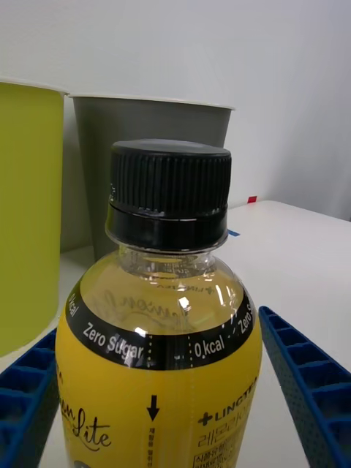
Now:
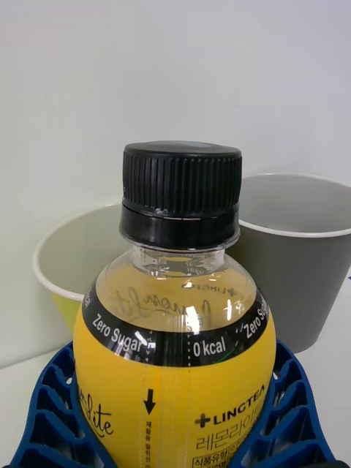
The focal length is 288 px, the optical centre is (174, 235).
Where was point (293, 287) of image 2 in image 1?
hidden
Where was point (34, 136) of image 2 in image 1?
out of view
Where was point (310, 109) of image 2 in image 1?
[172, 47]
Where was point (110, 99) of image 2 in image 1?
out of view
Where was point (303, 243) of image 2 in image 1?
[164, 112]
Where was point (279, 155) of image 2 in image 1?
[146, 88]
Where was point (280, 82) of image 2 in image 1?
[141, 4]
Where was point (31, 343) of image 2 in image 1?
out of view
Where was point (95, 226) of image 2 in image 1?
out of view
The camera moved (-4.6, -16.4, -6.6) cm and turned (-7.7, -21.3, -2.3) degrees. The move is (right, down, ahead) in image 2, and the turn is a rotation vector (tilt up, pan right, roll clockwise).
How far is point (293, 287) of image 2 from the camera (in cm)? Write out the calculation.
In image 1: hidden, so can't triangulate
Estimated depth ≈ 35.9 cm
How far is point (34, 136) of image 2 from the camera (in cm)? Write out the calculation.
In image 1: out of view, so can't triangulate
Estimated depth ≈ 33.1 cm
